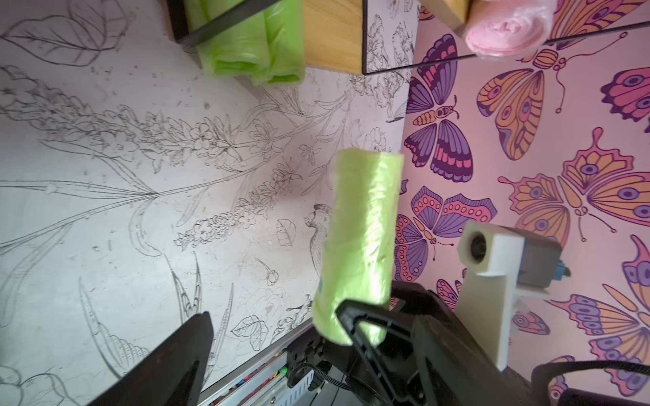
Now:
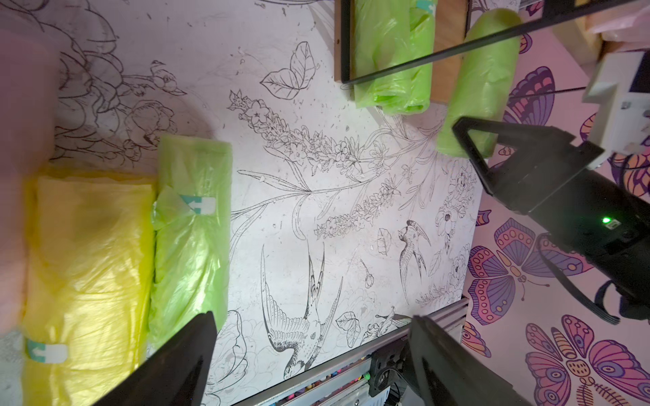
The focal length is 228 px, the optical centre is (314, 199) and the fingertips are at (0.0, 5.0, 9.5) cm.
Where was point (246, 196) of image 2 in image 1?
[22, 219]
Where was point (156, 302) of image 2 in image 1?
out of view
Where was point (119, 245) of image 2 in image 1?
out of view
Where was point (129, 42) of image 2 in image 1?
out of view
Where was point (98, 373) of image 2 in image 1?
out of view
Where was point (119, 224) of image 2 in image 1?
out of view
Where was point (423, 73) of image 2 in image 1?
[286, 31]
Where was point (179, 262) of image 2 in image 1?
out of view
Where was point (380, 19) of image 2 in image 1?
out of view
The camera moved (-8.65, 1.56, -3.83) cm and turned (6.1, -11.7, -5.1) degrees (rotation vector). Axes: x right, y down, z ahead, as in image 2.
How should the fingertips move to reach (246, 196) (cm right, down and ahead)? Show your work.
Match in image 1: (22, 219)
Lens distortion: small
Without the rotation = (22, 219) rotated by (-6.1, 11.7, 5.1) degrees = (117, 218)
Shift in x = 117 − 246 = -129 px
Pixels from centre = 117 − 314 = -197 px
Depth = (focal length × move right − pixels from centre × move ahead) / shift = (228 × (-8.65) − (-197) × (-3.83)) / (-129) = (-1972.2 − 754.51) / (-129) = -2726.71 / (-129) = 21.1 cm
Right of the camera = (x − centre x) × depth / focal length = (246 − 314) × 21.1 / 228 = -6.3 cm
Down from the camera = (y − centre y) × depth / focal length = (196 − 199) × 21.1 / 228 = -0.3 cm
From the fingertips = (right, down, depth) − fingertips = (-6.3, -0.3, 21.1) − (0.0, 5.0, 9.5) = (-6.3, -5.3, 11.6) cm
If I closed now, would that point be between the fingertips? no
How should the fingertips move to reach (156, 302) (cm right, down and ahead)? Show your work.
Match in image 1: out of view, so can't triangulate
Depth ≈ 14.0 cm
Right of the camera ≈ -9.7 cm
Down from the camera ≈ 6.0 cm
From the fingertips = (right, down, depth) − fingertips = (-9.7, 6.0, 14.0) − (0.0, 5.0, 9.5) = (-9.7, 1.0, 4.5) cm
If I closed now, would that point be between the fingertips? no
